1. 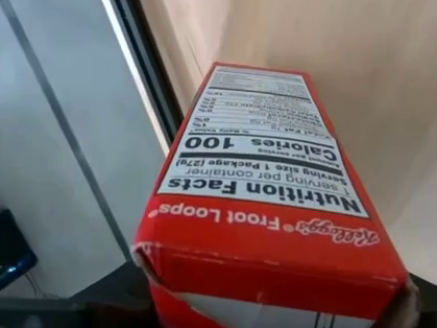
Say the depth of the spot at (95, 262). 6.9 feet.
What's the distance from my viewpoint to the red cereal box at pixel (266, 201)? 0.2 feet.
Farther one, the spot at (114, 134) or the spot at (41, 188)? The spot at (41, 188).
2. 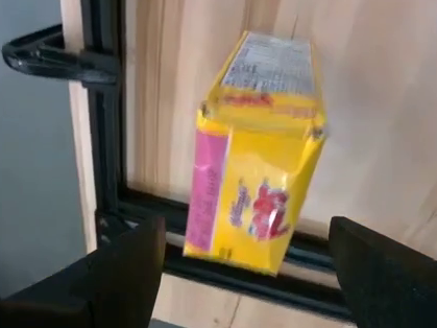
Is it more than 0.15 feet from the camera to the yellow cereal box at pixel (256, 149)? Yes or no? Yes.
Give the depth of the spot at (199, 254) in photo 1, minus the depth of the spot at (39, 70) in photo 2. -0.5 feet.
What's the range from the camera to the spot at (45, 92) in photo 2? 4.2 feet.
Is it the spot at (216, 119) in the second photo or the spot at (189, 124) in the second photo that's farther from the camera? The spot at (189, 124) in the second photo.
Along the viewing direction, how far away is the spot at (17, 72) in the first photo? 5.6 feet.
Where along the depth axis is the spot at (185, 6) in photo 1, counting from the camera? 1.0 feet.
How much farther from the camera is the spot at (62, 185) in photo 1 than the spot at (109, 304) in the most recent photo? 6.1 feet.
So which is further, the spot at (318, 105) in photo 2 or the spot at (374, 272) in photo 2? The spot at (318, 105) in photo 2.
